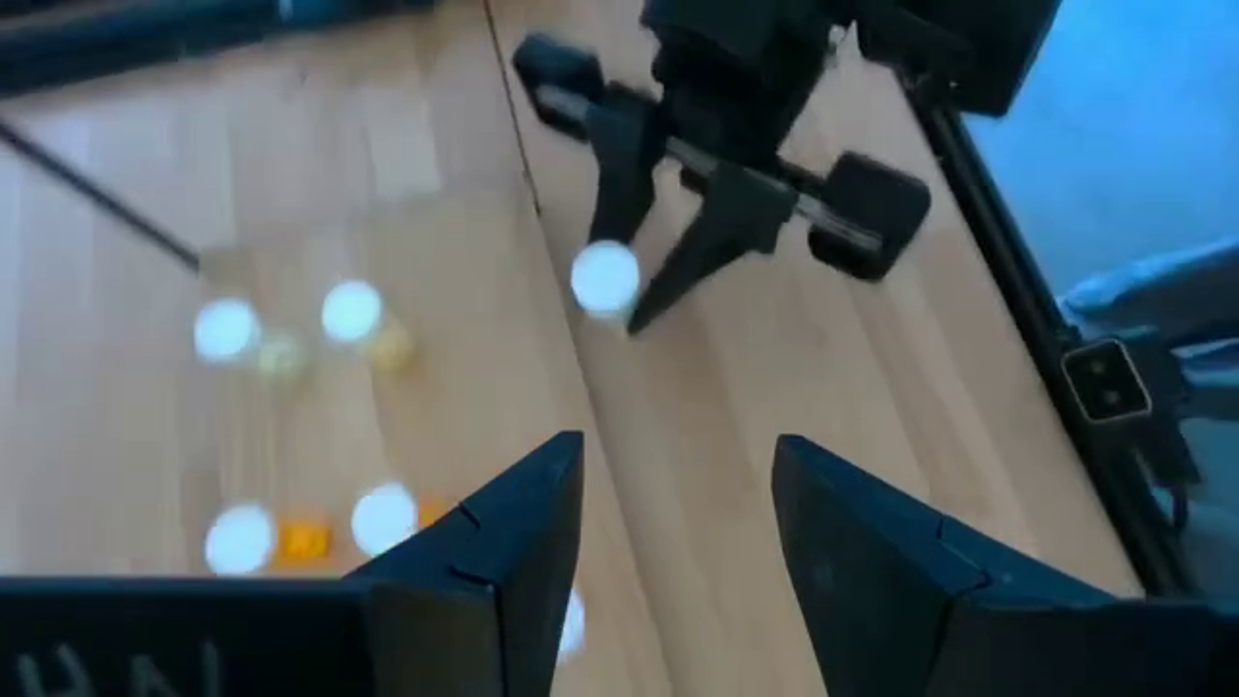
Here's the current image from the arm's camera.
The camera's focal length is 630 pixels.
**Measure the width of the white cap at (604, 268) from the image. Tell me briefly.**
Best guess: 26 mm.

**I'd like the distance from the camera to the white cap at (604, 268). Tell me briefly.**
Depth: 243 mm.

